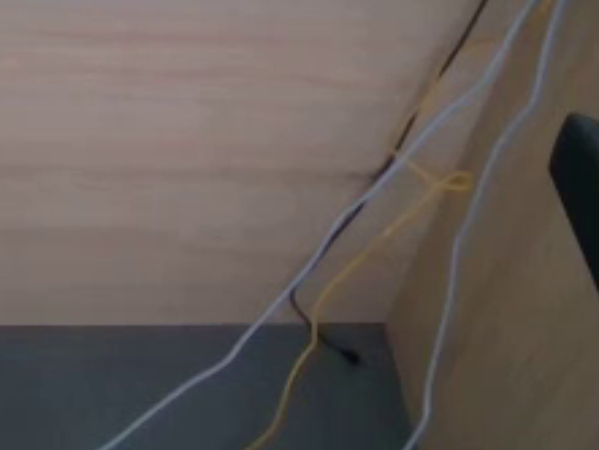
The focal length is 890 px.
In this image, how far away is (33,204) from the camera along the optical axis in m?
1.021

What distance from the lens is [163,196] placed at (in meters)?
1.049

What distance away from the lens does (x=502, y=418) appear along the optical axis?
1.019 meters

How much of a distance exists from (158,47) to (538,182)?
403 millimetres

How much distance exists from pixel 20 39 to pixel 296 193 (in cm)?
39.4

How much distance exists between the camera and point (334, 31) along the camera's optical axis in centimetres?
90.8

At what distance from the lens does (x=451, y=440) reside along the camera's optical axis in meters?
1.129

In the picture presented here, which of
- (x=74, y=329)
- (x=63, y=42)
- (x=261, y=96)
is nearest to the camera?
(x=63, y=42)

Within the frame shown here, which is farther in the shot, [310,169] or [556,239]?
[310,169]

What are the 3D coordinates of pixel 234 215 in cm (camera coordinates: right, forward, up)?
(-8.5, 109.5, 1.0)

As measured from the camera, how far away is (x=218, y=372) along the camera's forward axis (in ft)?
3.930

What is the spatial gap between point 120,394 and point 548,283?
1.803 ft

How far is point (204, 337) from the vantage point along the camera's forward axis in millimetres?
1226

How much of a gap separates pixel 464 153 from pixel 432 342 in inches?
9.91

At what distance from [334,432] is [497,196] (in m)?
0.394

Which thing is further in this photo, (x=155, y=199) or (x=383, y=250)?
(x=383, y=250)

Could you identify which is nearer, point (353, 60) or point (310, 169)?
point (353, 60)

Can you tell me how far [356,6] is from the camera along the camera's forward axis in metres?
0.889

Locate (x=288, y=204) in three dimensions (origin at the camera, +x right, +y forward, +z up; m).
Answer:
(-0.020, 1.097, 0.023)

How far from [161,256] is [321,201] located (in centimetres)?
21.6

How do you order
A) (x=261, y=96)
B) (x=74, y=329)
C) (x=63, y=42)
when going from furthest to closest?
(x=74, y=329)
(x=261, y=96)
(x=63, y=42)

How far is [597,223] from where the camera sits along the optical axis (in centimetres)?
13.2

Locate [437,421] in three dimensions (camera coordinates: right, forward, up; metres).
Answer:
(0.163, 1.167, -0.245)
